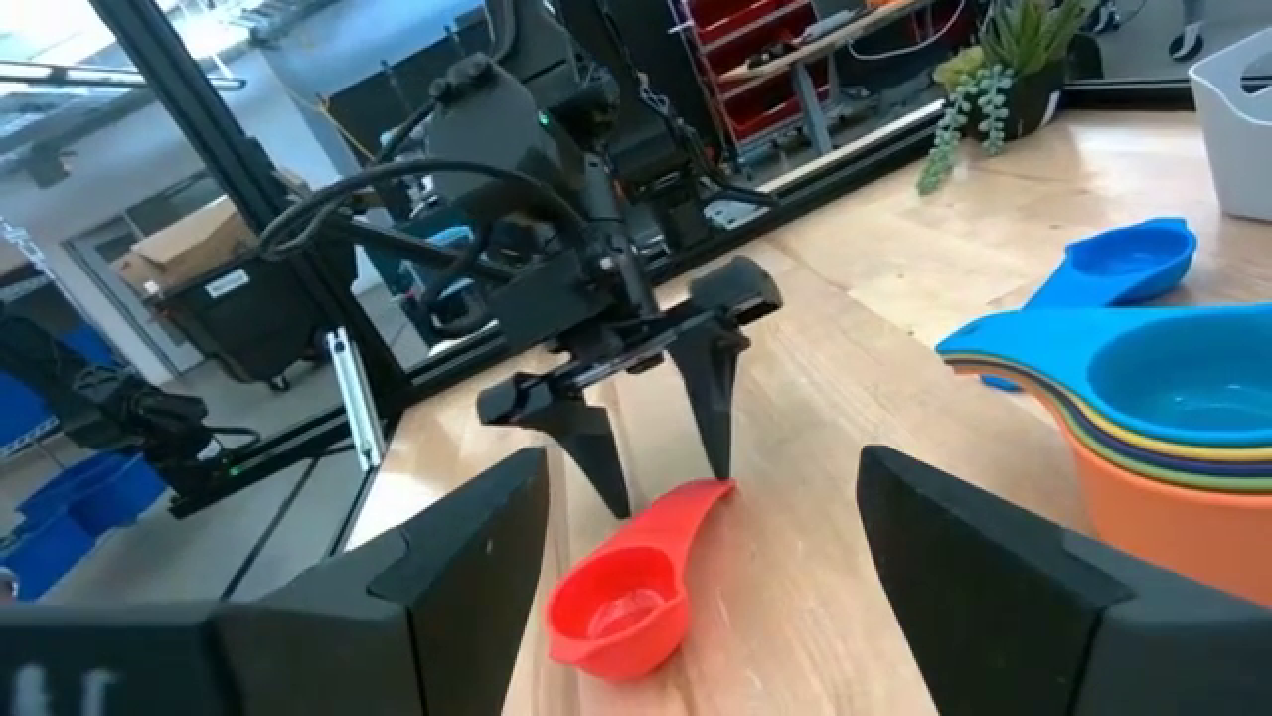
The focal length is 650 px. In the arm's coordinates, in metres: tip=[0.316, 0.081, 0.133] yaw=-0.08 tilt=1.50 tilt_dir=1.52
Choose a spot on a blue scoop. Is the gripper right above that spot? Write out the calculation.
Blue scoop: pixel (1123, 267)
Going straight down, the gripper lands: below the picture
Offset right in the picture ~ 0.202 m
Offset up in the picture ~ 0.233 m
Picture right, in the arm's axes = (cos(yaw), sin(yaw)) = (cos(-0.08), sin(-0.08)) = (0.997, -0.080)
Picture up, in the arm's axes = (-sin(yaw), cos(yaw)) = (0.080, 0.997)
Move = offset right * picture right + offset up * picture up = 0.202 * (0.997, -0.080) + 0.233 * (0.080, 0.997) = (0.220, 0.216) m
Goal = tip + move = (0.316, 0.081) + (0.220, 0.216) = (0.536, 0.297) m
Length of the move = sqrt(0.220**2 + 0.216**2) = 0.308 m
Lined up (within 0.02 m)? 0.308 >= 0.02, so no
